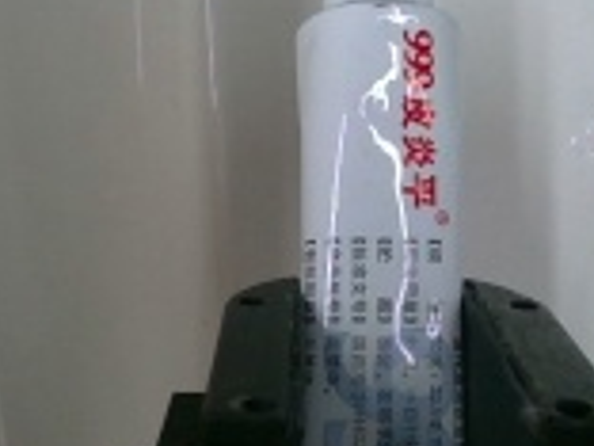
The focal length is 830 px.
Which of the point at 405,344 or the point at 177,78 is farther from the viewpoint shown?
the point at 177,78

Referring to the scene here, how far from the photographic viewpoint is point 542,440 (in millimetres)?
72

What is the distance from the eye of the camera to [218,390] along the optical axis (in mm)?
79

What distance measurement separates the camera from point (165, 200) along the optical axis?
176 mm

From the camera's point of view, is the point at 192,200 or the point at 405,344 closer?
the point at 405,344

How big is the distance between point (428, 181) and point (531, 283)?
84mm

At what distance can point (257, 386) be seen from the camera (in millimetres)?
79

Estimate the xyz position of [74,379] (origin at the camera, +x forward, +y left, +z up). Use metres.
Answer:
(0.180, 0.049, -0.034)

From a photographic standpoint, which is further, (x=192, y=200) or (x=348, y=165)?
(x=192, y=200)

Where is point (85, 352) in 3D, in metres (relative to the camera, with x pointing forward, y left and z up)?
(0.179, 0.046, -0.028)

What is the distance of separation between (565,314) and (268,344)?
0.103m

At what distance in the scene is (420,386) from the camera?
3.69 inches

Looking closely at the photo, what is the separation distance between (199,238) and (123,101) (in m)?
0.033

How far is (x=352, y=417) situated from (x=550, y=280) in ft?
0.304

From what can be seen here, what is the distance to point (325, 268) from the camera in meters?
0.098

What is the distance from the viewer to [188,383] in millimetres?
179

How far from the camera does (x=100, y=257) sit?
0.178 m

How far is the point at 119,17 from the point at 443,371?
0.369ft

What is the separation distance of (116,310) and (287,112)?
0.056 metres

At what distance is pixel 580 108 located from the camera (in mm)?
171

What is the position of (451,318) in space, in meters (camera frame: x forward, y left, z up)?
(0.099, -0.019, -0.012)
